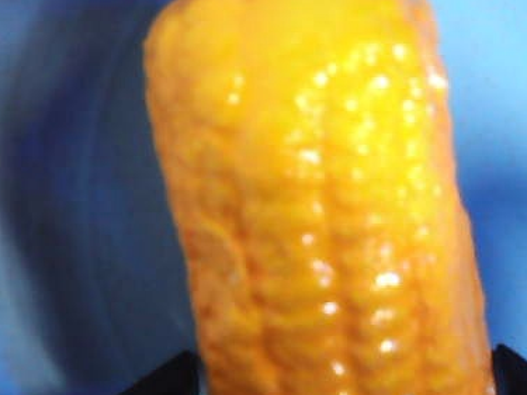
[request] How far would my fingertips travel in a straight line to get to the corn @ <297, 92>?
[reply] About 0.06 m.
